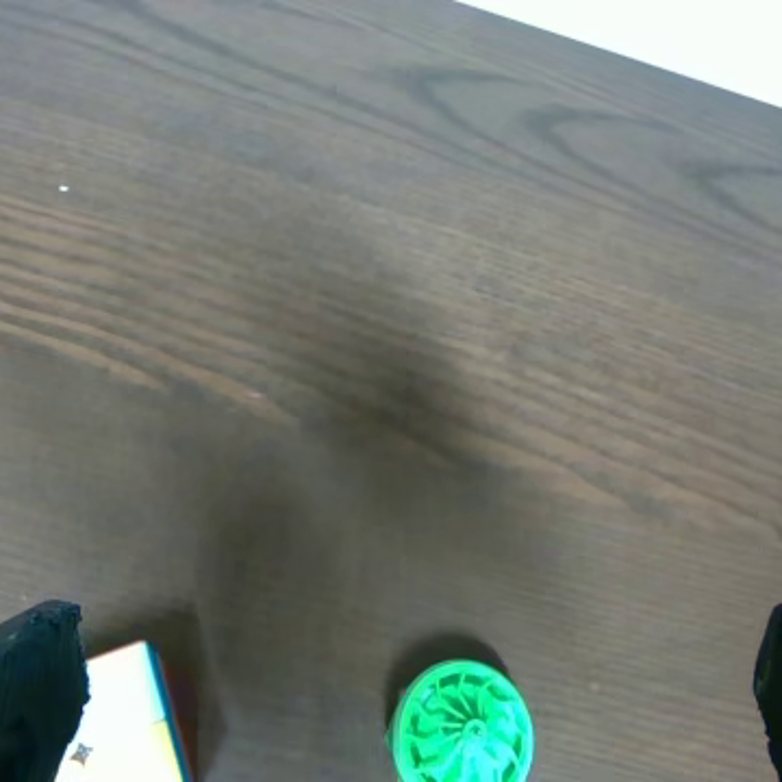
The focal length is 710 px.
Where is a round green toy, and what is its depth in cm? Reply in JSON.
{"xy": [461, 720], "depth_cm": 25.4}
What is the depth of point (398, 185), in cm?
40.4
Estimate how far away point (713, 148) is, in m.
0.482
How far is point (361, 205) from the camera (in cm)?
39.2
